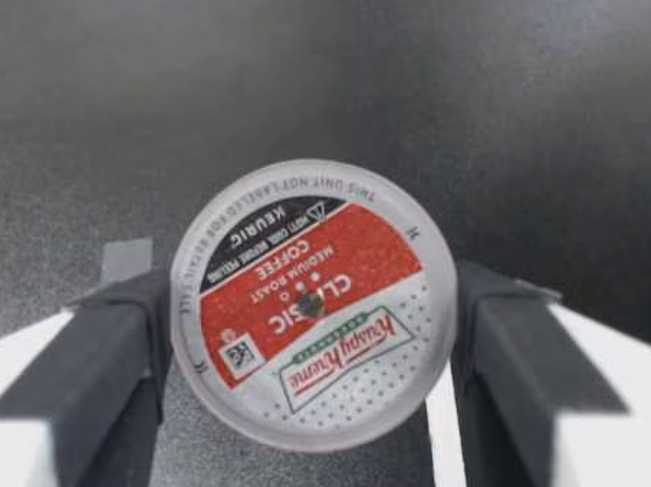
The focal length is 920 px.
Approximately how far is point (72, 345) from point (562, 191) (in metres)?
0.250

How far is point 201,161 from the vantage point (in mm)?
340

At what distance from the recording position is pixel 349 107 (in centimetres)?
34.6

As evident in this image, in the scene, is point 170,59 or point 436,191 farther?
point 170,59

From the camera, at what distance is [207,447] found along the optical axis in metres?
0.277

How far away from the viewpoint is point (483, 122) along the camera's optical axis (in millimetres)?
334

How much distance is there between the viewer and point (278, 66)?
0.362 meters

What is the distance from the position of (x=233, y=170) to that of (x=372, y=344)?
0.224 metres

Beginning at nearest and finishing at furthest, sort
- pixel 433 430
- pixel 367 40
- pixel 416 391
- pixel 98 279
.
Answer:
pixel 416 391, pixel 433 430, pixel 98 279, pixel 367 40

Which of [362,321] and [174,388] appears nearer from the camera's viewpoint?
[362,321]

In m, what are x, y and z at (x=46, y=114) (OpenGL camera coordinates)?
(-0.110, 0.051, -0.363)

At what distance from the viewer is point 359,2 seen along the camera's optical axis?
37.7 centimetres

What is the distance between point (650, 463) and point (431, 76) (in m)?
0.295

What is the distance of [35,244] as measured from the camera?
1.076ft

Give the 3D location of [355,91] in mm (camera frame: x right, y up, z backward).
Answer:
(11, 57, -350)

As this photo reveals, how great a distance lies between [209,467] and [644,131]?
0.188 metres

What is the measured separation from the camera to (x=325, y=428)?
0.386 feet

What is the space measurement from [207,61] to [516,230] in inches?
5.66

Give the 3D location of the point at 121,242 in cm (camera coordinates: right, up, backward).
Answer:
(-7.2, 0.1, -32.3)

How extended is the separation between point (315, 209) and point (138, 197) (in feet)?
0.727

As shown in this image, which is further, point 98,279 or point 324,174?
point 98,279

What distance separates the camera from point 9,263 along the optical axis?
32.5 centimetres

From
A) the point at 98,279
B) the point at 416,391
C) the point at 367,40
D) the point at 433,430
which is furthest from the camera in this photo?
the point at 367,40
